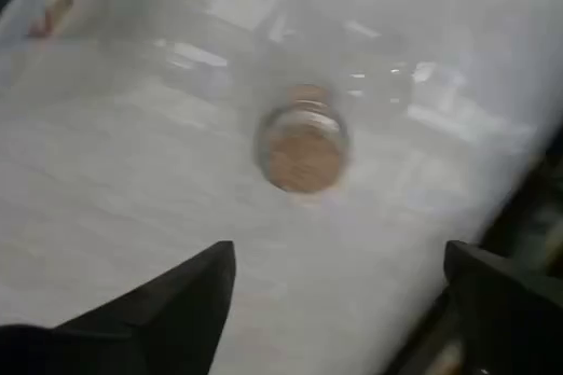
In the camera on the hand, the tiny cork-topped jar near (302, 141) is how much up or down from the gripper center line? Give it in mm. Up 20 millimeters.
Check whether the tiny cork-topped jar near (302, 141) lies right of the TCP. No.
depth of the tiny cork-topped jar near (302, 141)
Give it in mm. 172 millimeters.
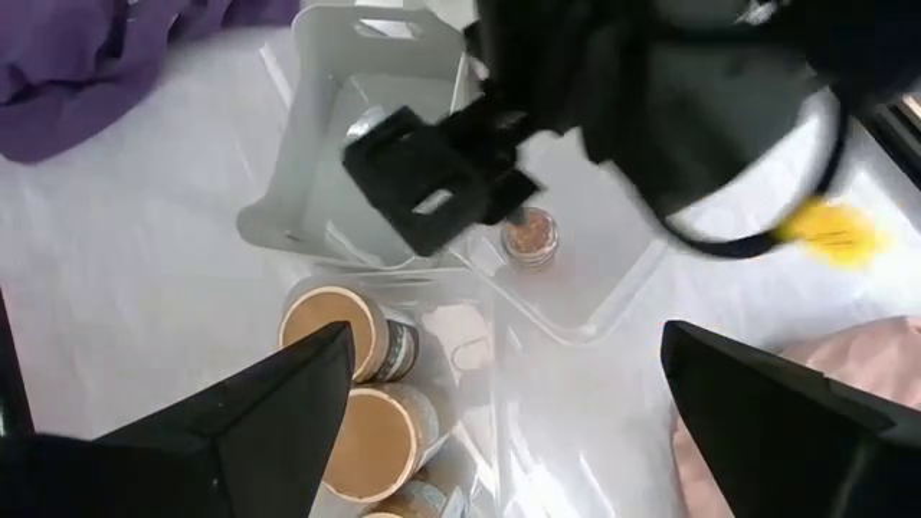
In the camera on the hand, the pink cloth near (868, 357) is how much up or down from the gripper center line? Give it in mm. Down 97 millimeters.
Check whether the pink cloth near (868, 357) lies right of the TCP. Yes.
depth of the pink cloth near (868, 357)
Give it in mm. 278 millimeters.
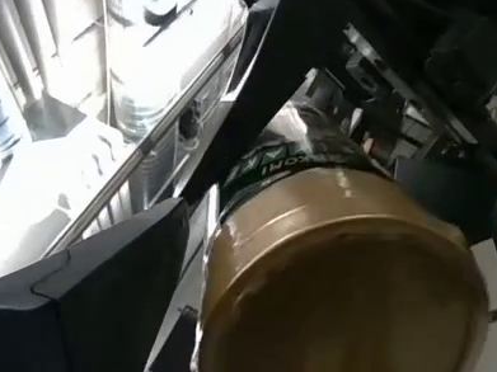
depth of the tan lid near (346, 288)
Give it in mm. 79 millimeters.
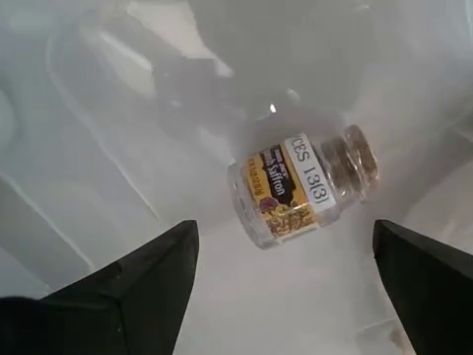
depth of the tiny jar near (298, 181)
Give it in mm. 121 millimeters.
